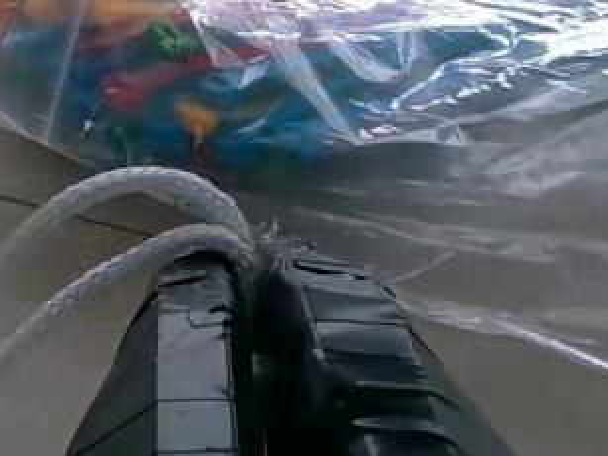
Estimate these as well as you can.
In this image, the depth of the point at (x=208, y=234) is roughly 9.7 cm.
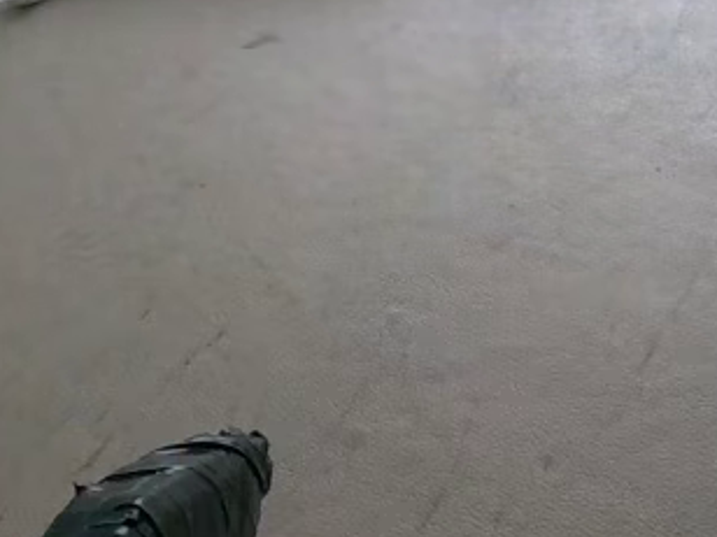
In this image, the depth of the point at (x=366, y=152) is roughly 17.5 cm.
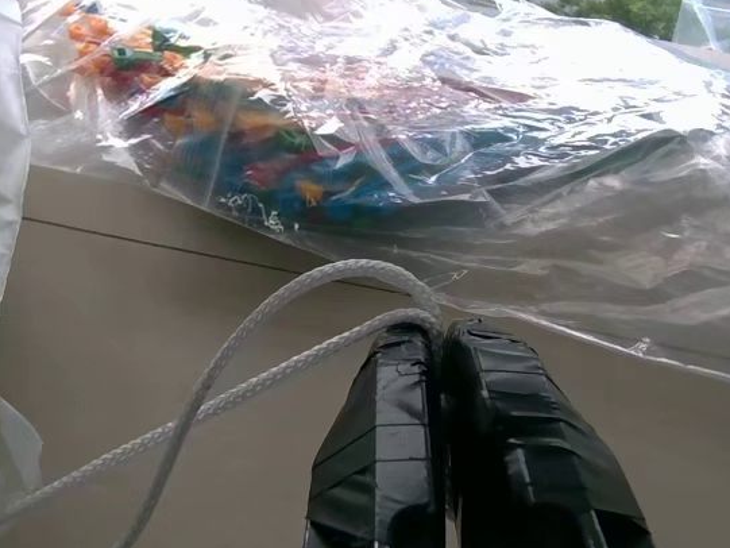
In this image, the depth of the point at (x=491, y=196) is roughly 16.1 cm.
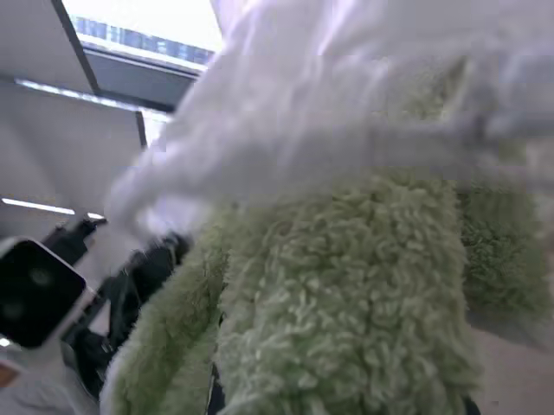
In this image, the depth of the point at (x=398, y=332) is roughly 4.4 cm.
